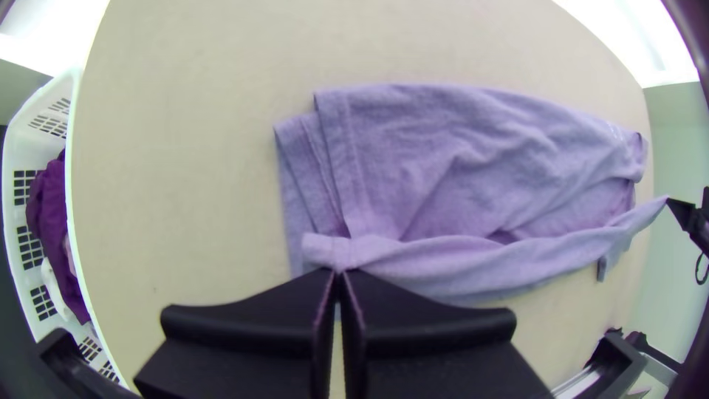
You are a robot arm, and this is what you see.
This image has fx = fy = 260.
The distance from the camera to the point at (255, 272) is 0.194 m.
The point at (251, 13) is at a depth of 0.171 m.
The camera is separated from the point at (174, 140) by 0.178 m.
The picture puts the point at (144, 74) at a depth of 0.168 m.
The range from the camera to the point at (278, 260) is 0.194 m.
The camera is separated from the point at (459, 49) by 0.187 m.
